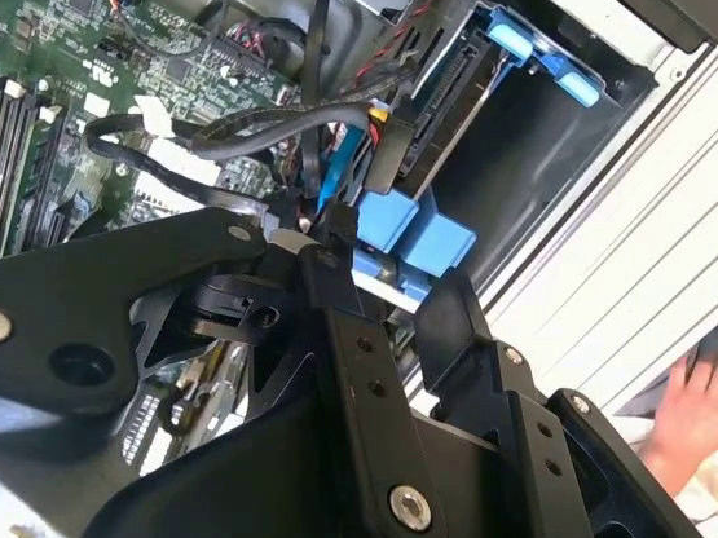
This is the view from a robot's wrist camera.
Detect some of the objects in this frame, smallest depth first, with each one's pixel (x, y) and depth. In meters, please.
1. black cable: [352, 114]; 0.141 m
2. blue plastic drive bracket: [512, 36]; 0.173 m
3. blue plastic drive bracket: [582, 88]; 0.181 m
4. black cable: [95, 131]; 0.204 m
5. blue plastic drive bracket: [382, 219]; 0.213 m
6. black cable: [185, 131]; 0.216 m
7. blue plastic drive bracket: [434, 242]; 0.220 m
8. black cable: [283, 29]; 0.288 m

